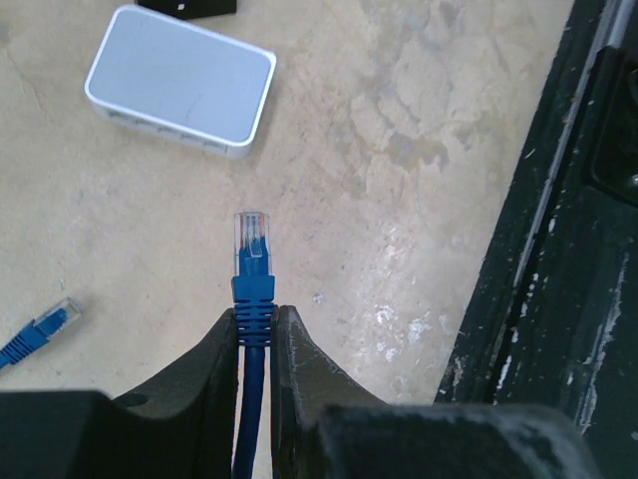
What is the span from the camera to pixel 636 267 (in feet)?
1.095

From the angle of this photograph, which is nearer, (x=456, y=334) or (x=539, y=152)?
(x=456, y=334)

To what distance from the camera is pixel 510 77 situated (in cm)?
35.0

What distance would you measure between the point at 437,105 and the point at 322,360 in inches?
10.77

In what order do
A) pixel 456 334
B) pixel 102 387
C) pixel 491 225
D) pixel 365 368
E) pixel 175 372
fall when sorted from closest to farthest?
pixel 175 372, pixel 102 387, pixel 365 368, pixel 456 334, pixel 491 225

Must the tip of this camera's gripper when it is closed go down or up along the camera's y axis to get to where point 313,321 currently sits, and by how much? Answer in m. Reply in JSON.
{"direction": "down", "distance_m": 0.026}

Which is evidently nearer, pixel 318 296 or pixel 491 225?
pixel 318 296

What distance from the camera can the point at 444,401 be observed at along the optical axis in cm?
28.4

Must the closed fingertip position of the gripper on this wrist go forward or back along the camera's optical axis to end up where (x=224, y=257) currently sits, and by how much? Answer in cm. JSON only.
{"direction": "forward", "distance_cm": 11.7}

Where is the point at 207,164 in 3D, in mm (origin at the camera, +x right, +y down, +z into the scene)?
(-72, -49, 273)

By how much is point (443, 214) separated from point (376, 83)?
0.106 meters

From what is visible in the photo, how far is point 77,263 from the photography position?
240 millimetres

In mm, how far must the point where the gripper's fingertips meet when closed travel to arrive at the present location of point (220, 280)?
121

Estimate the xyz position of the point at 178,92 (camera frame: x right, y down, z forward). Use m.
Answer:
(-0.085, -0.089, 0.253)

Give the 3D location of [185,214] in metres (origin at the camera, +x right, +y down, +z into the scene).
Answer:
(-0.084, -0.016, 0.263)

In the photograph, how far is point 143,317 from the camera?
244 mm

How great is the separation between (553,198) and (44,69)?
368 mm

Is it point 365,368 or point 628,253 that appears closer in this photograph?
point 365,368

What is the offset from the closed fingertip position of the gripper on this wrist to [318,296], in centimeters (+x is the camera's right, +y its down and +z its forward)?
(1.9, 1.1, 12.8)

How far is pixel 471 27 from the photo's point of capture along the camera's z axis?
0.350 meters

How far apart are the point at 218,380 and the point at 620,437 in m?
0.328

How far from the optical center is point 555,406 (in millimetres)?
297

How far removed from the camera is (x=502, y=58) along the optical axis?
352 millimetres

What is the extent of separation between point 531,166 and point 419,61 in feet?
0.386

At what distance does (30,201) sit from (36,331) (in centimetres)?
8.1

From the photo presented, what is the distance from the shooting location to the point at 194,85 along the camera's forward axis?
256 mm

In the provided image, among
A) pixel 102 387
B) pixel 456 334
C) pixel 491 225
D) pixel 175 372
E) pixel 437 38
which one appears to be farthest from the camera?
pixel 437 38
